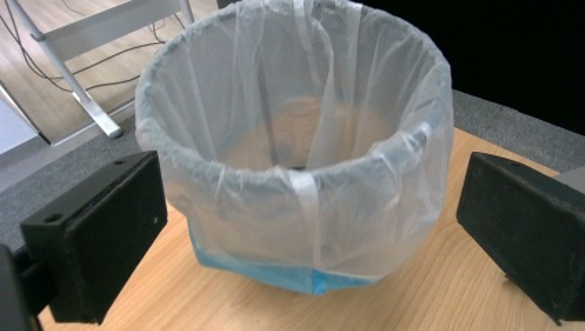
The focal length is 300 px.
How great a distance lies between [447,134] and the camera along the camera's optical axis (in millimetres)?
189

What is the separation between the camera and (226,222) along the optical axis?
0.187 metres

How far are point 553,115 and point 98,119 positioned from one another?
199.2cm

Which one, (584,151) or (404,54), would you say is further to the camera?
(584,151)

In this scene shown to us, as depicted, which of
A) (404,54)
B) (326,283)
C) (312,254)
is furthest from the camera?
(326,283)

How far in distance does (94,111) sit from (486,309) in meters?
1.780

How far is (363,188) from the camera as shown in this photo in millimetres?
163

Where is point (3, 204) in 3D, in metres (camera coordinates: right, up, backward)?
(-1.213, -0.164, -1.249)

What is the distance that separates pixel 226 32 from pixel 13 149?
1.611 meters

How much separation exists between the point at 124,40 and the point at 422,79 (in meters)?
2.335

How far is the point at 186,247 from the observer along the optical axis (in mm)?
429

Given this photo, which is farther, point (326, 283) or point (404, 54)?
point (326, 283)

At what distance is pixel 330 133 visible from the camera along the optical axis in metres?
0.377

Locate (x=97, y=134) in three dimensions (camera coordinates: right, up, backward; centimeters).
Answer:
(-98.0, 15.7, -149.2)

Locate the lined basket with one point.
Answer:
(304,171)

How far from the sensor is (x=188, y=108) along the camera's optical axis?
0.289 metres

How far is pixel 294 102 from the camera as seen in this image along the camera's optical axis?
0.381 m

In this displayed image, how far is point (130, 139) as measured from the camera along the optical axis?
4.765 ft
